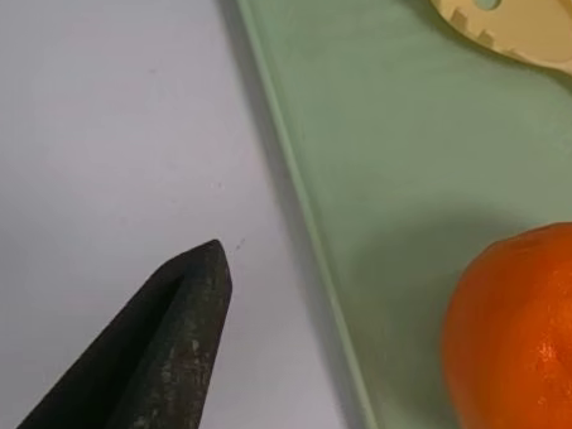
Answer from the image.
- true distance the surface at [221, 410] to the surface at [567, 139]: 0.142 m.
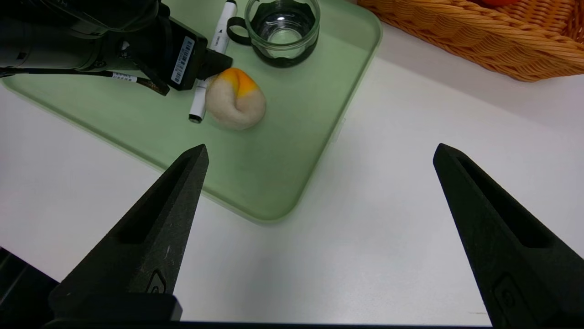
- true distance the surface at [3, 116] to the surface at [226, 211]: 0.283 m.
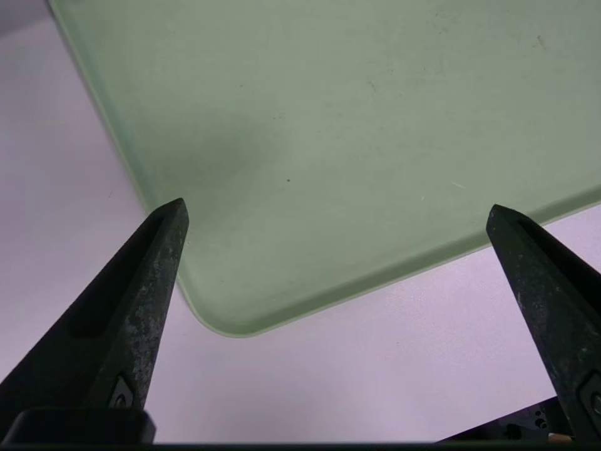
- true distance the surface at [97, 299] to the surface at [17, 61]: 0.233 m.
